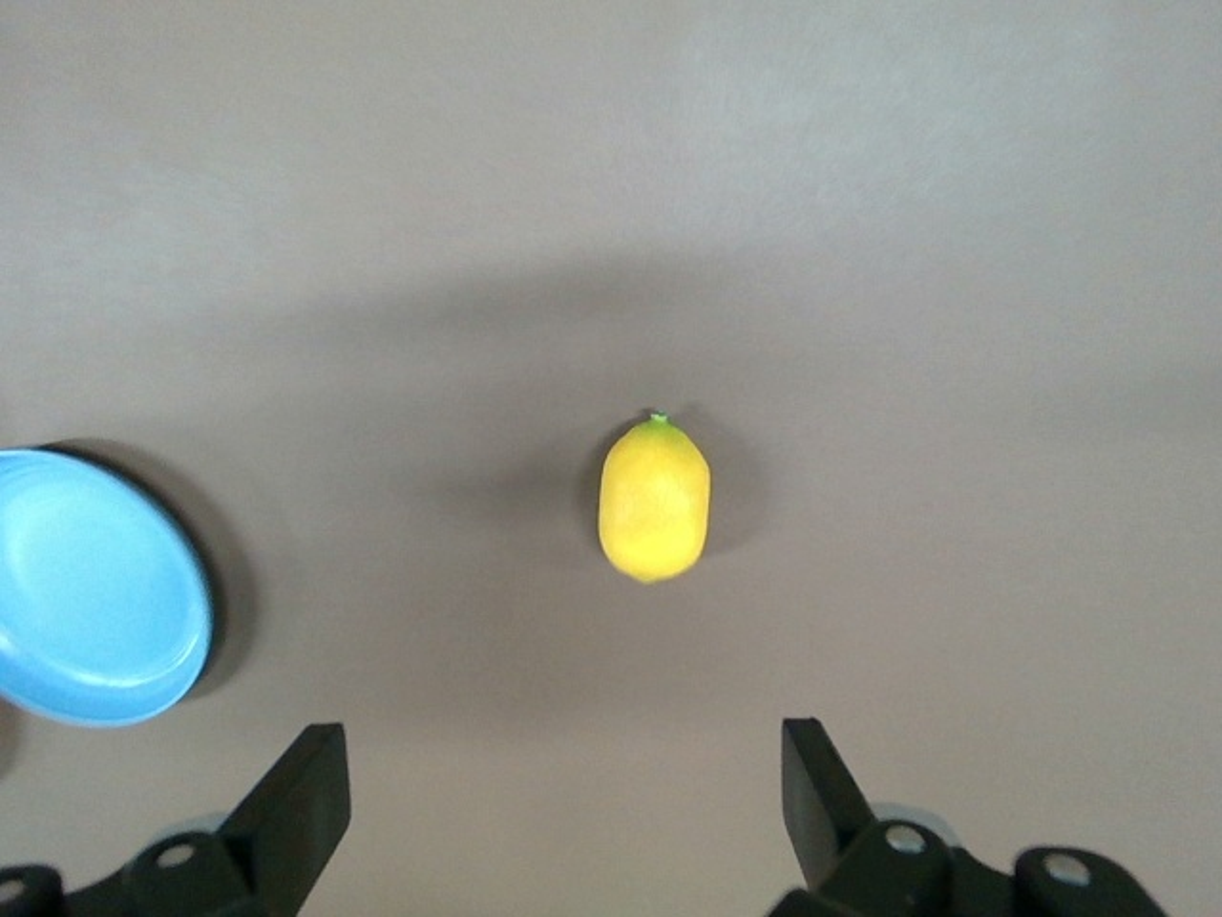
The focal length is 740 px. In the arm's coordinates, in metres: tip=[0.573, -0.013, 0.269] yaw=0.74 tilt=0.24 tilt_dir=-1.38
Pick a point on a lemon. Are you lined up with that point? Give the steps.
Lemon: pixel (655, 472)
Spot straight below the gripper: (647, 433)
Error right in the image ~ 0.006 m
Error up in the image ~ -0.016 m
Image right, in the arm's axes = (cos(yaw), sin(yaw)) = (cos(0.74), sin(0.74)) = (0.738, 0.674)
Image up, in the arm's axes = (-sin(yaw), cos(yaw)) = (-0.674, 0.738)
Move = error right * image right + error up * image up = 0.006 * (0.738, 0.674) + (-0.016) * (-0.674, 0.738) = (0.015, -0.008) m
New position = tip + move = (0.573, -0.013) + (0.015, -0.008) = (0.588, -0.021) m
Distance to move = sqrt(0.015**2 + (-0.008)**2) = 0.017 m
Lined up (within 0.02 m)? 0.017 < 0.02, so yes
